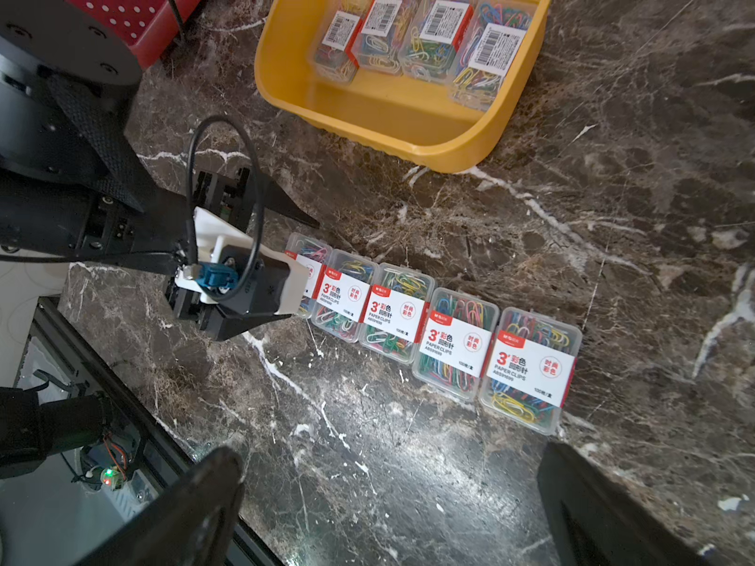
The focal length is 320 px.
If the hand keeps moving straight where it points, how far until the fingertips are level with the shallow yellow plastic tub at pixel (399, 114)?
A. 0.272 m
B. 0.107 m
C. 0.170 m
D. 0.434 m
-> A
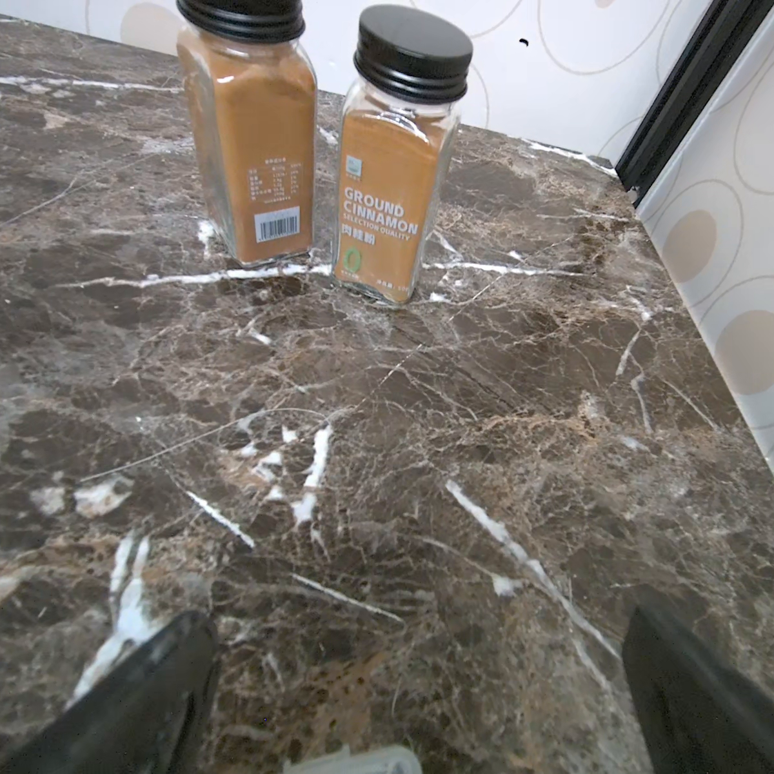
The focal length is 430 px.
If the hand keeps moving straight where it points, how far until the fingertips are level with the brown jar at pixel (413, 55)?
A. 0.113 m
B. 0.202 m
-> A
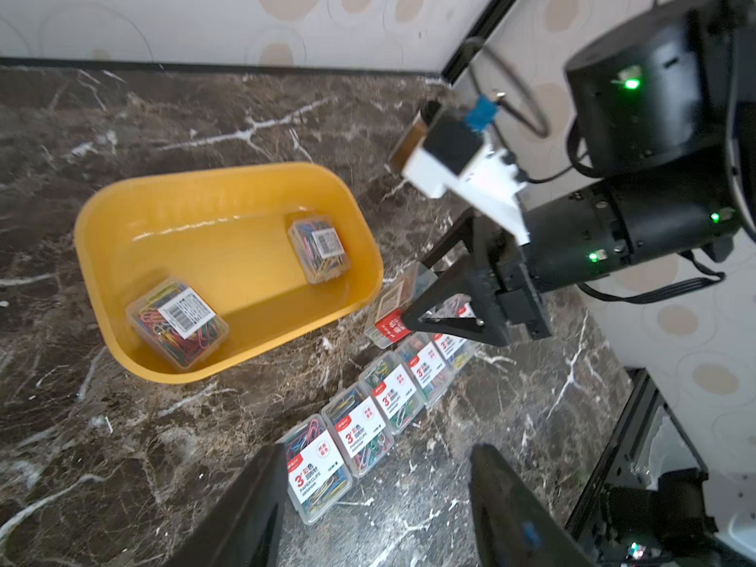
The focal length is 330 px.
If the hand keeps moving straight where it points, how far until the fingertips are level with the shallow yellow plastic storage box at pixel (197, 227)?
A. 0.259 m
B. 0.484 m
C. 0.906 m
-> A
